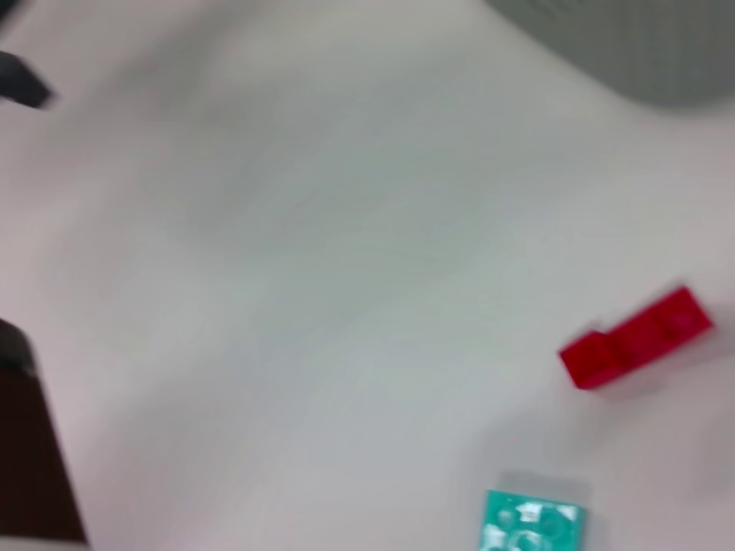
Along the viewing direction, how far away is the spot at [298, 219] (centimetres)? -> 34.8 centimeters, roughly.
i need the depth for the spot at [485, 169]
In centimetres, please. -> 31.4 centimeters.
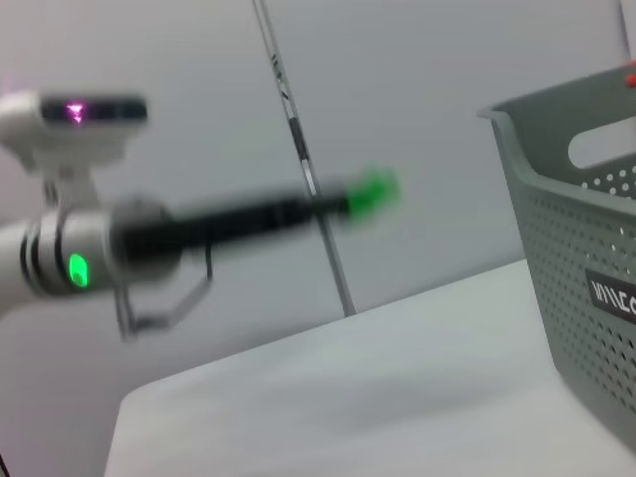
Along the viewing direction, how far away is the spot at [325, 118] (centimetres)? -> 77.1 centimeters, roughly.
i need the depth for the spot at [147, 247]
In centimetres, please. -> 43.1 centimeters.
